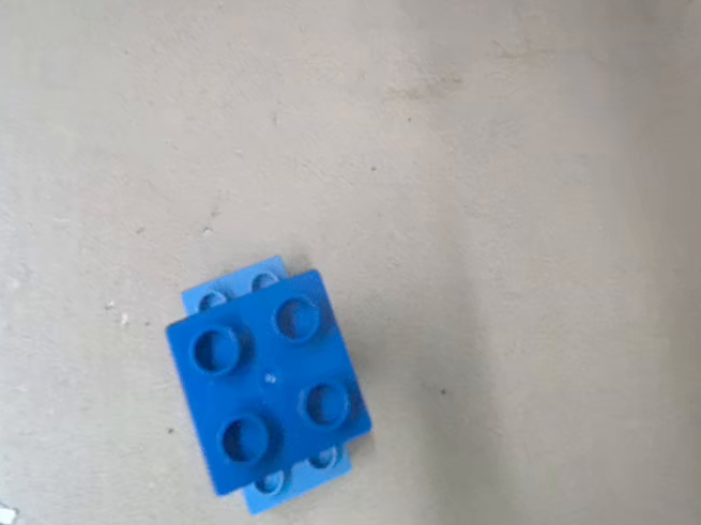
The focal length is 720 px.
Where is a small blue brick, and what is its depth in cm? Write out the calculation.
Location: (269, 380)
Edge pixels: (190, 409), (347, 353)
Span in pixels = √((347 - 190)² + (409 - 353)²) = 167 px
Real span ≈ 3.1 cm
Depth = focal length × real span / span in pixels = 720 × 3.1 / 167 = 13.4 cm
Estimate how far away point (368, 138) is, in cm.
25.3
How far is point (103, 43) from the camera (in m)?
0.245
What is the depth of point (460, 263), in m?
0.249
